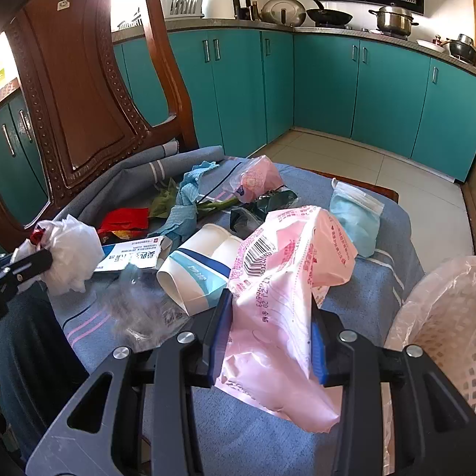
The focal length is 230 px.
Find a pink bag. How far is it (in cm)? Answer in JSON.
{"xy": [256, 177], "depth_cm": 24.5}
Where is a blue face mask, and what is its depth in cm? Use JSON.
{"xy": [358, 212], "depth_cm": 21.5}
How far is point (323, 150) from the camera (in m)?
1.316
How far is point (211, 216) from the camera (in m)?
0.293
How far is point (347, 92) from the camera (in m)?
1.129
